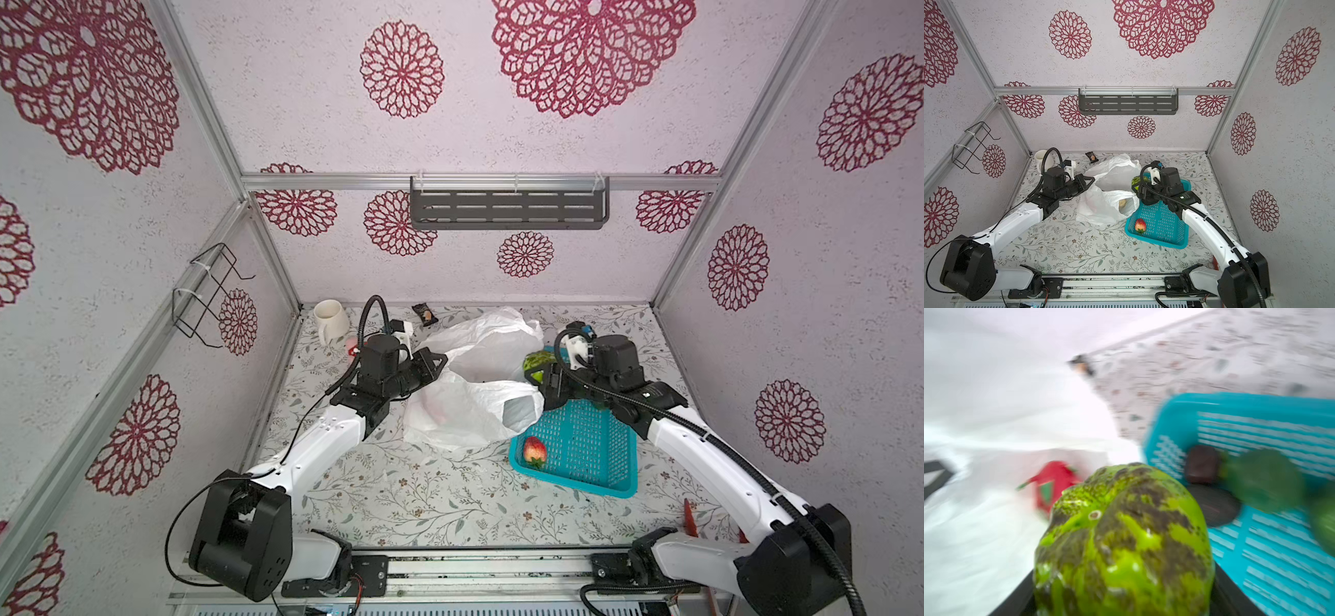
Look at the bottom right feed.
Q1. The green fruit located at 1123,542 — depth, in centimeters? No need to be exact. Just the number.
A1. 6

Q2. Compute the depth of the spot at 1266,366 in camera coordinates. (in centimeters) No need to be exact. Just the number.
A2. 29

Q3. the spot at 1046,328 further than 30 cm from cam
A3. yes

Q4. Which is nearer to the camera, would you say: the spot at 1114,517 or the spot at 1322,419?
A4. spot at 1114,517

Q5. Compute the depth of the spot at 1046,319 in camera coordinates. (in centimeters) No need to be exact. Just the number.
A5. 50

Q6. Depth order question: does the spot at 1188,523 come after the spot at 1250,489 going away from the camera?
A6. no

